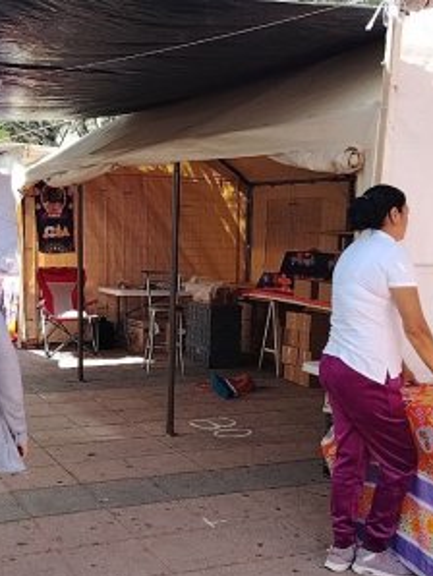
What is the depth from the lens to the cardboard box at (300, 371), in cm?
813.3
